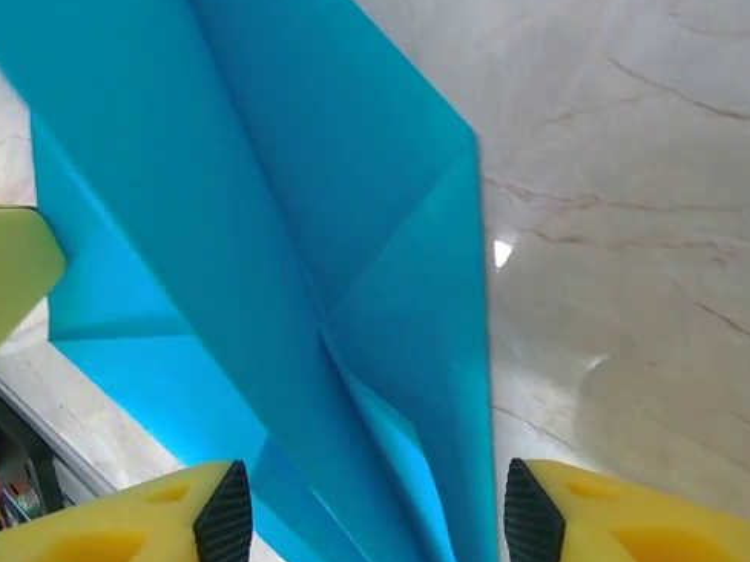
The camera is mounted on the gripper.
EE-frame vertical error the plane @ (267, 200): up: 3 cm
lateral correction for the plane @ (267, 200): left
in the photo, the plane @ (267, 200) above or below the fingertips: above
